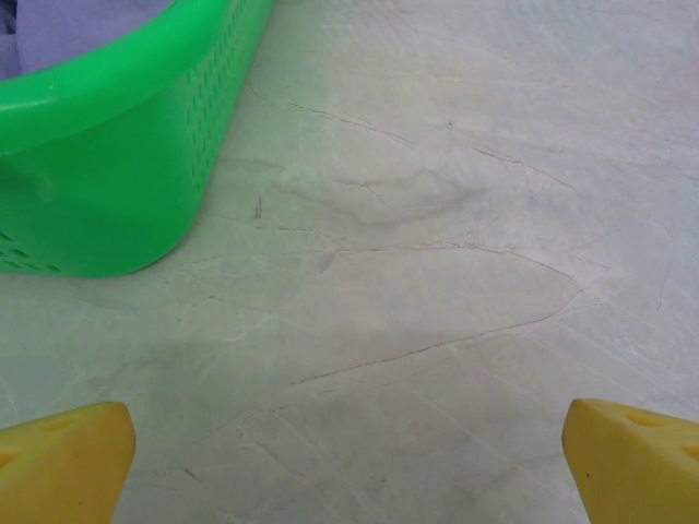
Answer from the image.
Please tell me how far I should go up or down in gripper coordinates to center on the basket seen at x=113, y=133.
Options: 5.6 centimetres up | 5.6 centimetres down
5.6 centimetres up
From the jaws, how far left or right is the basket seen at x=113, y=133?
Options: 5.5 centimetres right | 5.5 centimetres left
5.5 centimetres left
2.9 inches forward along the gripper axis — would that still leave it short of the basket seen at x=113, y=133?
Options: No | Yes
No
